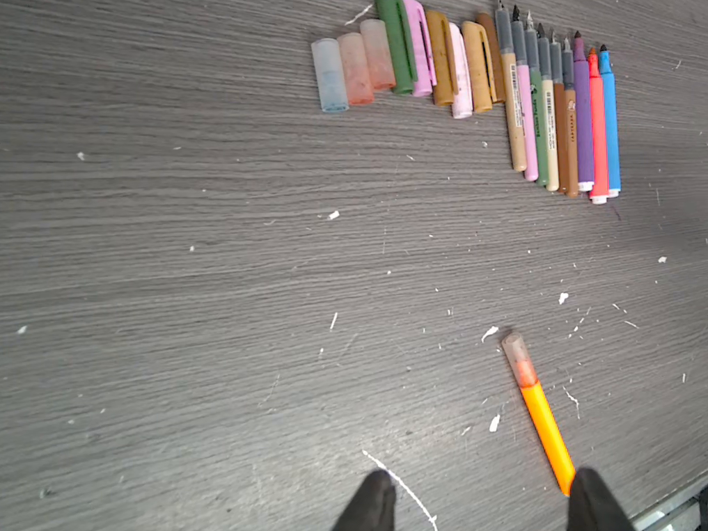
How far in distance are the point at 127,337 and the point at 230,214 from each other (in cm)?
6.9

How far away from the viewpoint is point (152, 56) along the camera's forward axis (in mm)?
256

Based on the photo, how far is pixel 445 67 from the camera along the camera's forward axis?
296 millimetres

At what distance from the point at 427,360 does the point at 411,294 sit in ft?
0.14

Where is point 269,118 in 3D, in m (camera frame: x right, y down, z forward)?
(-0.043, -0.077, 0.274)

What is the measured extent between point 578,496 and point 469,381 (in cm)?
24.6

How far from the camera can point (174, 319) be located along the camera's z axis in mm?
262

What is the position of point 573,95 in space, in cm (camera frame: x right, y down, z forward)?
(17.4, -12.8, 33.7)

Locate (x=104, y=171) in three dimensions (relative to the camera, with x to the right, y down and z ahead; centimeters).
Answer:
(-11.0, -4.2, 25.1)

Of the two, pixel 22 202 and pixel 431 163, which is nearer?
pixel 22 202

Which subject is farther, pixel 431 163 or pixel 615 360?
pixel 615 360

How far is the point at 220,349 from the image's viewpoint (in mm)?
269

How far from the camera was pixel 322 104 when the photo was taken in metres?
0.28

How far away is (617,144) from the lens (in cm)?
35.0

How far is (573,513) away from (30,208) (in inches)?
9.69

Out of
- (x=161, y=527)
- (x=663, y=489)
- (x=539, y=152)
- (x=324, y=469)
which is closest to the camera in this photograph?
(x=161, y=527)

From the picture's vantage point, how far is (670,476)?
0.40m

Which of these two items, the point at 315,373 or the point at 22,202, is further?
the point at 315,373

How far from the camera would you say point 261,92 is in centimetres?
27.2

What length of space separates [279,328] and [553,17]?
0.30m

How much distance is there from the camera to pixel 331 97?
273mm

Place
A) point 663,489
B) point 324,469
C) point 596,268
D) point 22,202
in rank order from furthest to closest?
point 663,489
point 596,268
point 324,469
point 22,202

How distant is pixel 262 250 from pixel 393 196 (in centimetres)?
8.3
